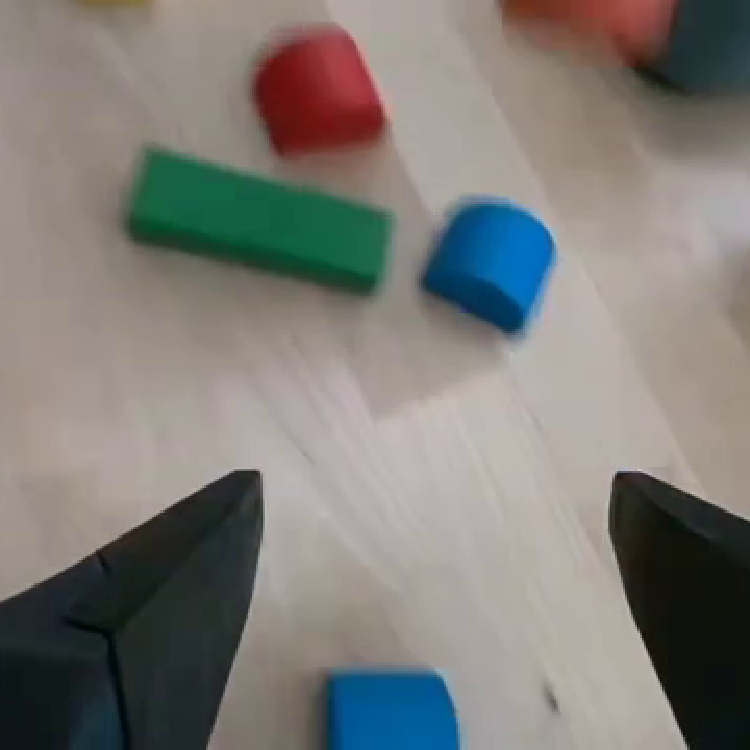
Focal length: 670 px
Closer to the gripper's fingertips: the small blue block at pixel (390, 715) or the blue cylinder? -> The small blue block.
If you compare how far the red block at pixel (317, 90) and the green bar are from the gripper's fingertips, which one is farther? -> The red block.
